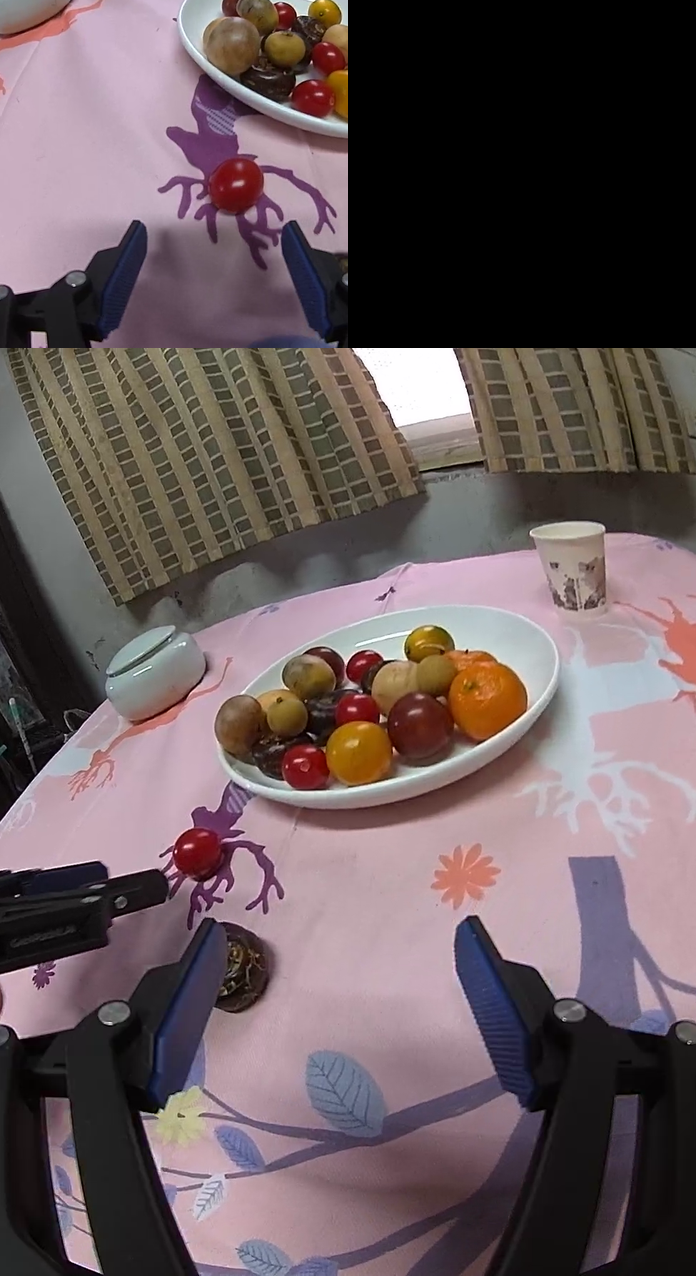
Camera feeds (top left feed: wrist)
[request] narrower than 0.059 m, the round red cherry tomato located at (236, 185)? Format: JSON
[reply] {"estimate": true}
